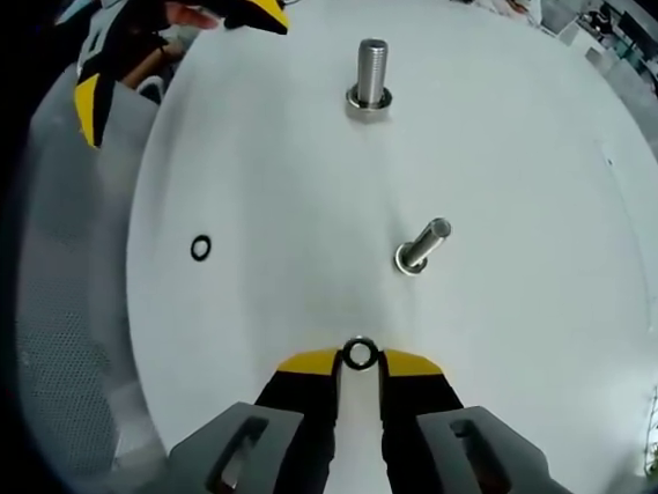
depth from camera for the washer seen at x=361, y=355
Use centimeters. 12.7
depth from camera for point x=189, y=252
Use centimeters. 15.6
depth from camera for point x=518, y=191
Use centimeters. 14.9
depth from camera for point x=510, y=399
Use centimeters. 11.0
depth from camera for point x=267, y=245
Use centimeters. 15.2
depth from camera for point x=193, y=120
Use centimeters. 19.5
